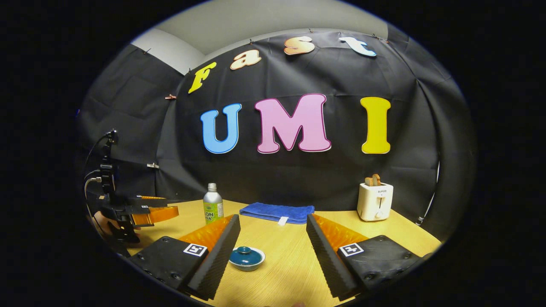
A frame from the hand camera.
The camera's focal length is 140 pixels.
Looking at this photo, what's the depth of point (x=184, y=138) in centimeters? 106.0 cm
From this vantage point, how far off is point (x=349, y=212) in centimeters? 60.0 cm
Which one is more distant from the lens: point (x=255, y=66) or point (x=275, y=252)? point (x=255, y=66)
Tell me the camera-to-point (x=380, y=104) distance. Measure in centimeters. 50.2 cm
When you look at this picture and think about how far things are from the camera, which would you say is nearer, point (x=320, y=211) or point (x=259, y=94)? point (x=320, y=211)
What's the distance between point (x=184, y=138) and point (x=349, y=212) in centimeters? 141.7 cm
